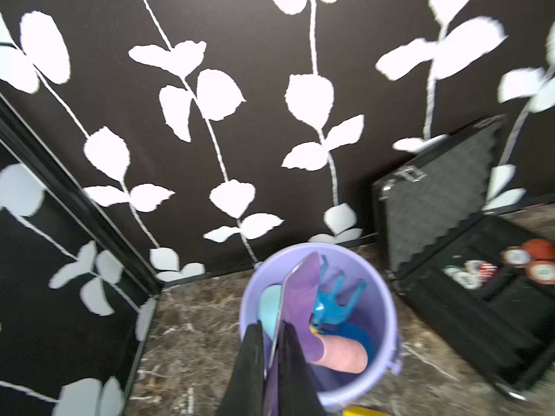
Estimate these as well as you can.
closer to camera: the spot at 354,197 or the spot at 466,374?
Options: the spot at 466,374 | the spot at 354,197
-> the spot at 466,374
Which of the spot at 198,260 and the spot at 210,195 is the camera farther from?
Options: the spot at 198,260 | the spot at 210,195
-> the spot at 198,260
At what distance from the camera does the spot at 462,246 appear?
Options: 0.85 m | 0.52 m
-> 0.52 m
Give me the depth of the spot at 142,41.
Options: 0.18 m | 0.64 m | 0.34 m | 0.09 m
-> 0.34 m
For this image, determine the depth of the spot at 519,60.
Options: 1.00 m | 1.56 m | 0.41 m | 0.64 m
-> 0.41 m
